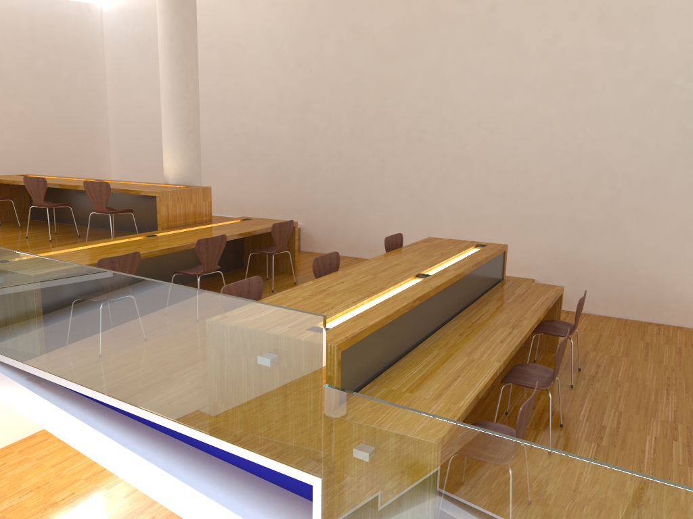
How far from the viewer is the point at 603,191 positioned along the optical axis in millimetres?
6319

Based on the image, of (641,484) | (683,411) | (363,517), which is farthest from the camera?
(683,411)

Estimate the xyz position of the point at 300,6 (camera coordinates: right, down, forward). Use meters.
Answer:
(-0.59, -3.23, 7.65)

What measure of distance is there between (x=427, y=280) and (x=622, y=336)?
9.35 ft

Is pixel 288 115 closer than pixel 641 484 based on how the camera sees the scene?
No

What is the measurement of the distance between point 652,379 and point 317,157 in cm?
479

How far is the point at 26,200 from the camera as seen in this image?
8.02 meters

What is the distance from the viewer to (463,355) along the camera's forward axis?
11.5 ft

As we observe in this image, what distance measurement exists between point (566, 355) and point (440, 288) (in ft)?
6.54

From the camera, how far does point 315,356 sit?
2650 millimetres

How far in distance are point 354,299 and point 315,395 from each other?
917 mm

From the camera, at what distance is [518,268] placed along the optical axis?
688 cm

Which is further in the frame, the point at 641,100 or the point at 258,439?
the point at 641,100

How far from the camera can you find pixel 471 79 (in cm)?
678

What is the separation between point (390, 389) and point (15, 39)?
7.89m

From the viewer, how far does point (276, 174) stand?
27.1 feet

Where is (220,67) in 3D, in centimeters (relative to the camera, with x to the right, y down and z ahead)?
(-177, -269, 841)

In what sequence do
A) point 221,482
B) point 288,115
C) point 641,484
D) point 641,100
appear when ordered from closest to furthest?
point 641,484 < point 221,482 < point 641,100 < point 288,115

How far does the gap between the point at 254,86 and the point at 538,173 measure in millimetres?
3986

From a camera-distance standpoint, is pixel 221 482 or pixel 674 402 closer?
pixel 221 482

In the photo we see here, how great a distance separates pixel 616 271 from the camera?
6.39 meters

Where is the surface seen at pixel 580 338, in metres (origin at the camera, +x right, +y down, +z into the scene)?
(2.25, 0.76, 5.75)

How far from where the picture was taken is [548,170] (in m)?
6.54
